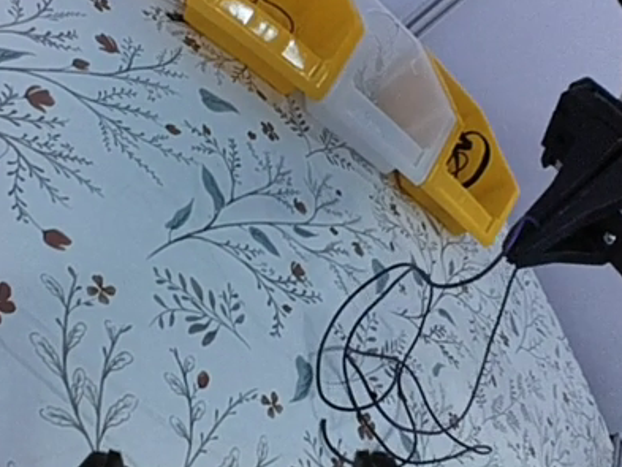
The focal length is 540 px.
> What's the z-distance of pixel x=347, y=387 from the camera (cm)? No need to be exact. Format: JSON
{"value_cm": 28}
> Check whether pixel x=618, y=263 lies at a greater depth than pixel x=84, y=209. Format: JSON
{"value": true}
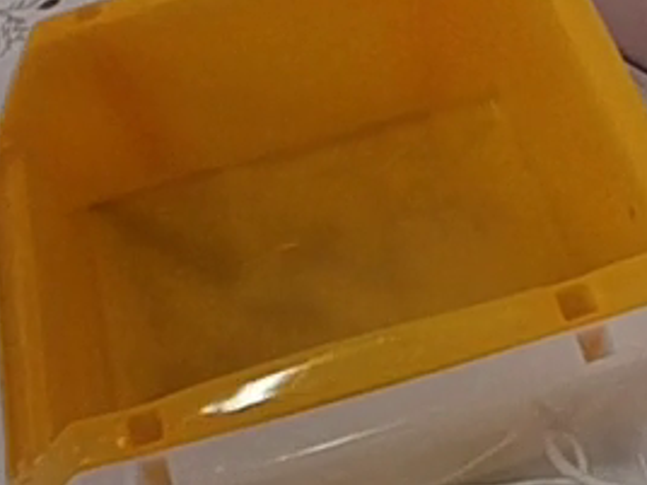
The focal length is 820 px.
> What's the z-distance of pixel x=389, y=408 from the camera (cm)? No need to be exact. Format: JSON
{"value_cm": 15}
> Check whether pixel x=469, y=423 lies at a greater depth than pixel x=25, y=160. Format: JSON
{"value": false}
